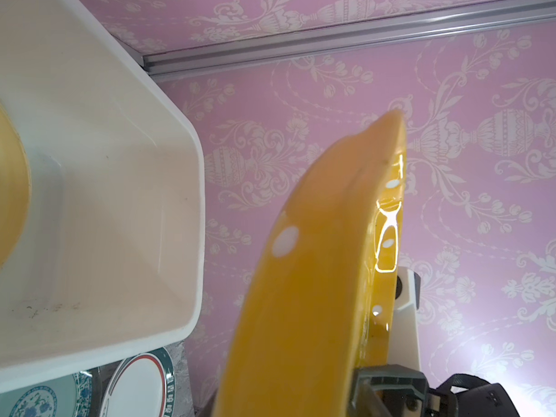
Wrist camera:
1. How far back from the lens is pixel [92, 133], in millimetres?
Roughly 365 millimetres from the viewpoint.
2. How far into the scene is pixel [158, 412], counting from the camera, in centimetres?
Roughly 52.7 centimetres.
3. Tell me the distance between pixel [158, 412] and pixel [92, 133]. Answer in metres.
That's roughly 0.440 metres.
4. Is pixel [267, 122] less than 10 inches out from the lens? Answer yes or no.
no
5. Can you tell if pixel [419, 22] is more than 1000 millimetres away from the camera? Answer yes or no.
no
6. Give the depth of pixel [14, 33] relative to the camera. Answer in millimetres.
About 240 millimetres from the camera.
